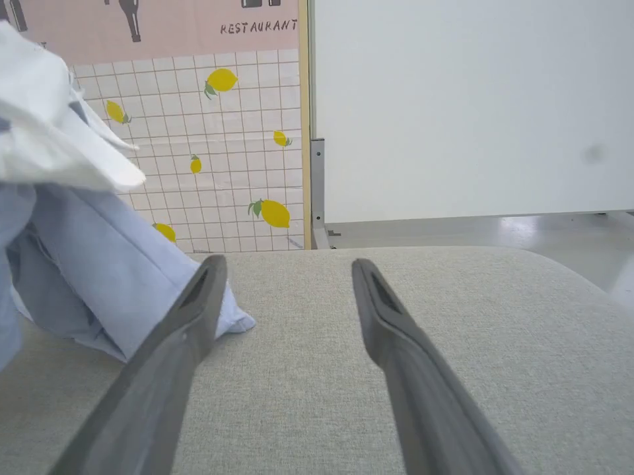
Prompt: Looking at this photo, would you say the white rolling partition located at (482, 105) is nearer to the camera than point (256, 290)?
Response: No

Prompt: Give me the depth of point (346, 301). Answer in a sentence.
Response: The range from the camera to point (346, 301) is 339 millimeters.

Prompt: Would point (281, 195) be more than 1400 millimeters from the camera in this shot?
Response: No

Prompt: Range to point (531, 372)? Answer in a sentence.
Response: The estimated depth of point (531, 372) from the camera is 274 millimeters.

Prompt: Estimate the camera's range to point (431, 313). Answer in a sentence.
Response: The depth at point (431, 313) is 330 millimeters.

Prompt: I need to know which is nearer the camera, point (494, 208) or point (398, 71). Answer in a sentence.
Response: Comparing how far point (494, 208) and point (398, 71) are from the camera, the nearer is point (398, 71).

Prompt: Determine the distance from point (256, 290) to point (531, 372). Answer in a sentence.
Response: Point (256, 290) and point (531, 372) are 253 millimeters apart.

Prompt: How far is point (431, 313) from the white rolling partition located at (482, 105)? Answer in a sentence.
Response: Point (431, 313) and the white rolling partition located at (482, 105) sit about 935 millimeters from each other.

